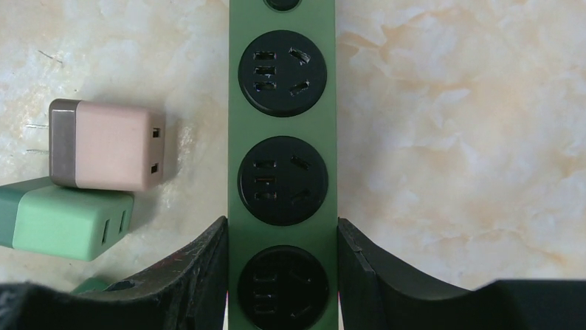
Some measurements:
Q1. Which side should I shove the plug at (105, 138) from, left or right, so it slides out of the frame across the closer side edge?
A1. right

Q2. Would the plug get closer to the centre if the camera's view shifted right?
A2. no

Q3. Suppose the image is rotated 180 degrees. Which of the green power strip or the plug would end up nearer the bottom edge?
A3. the green power strip

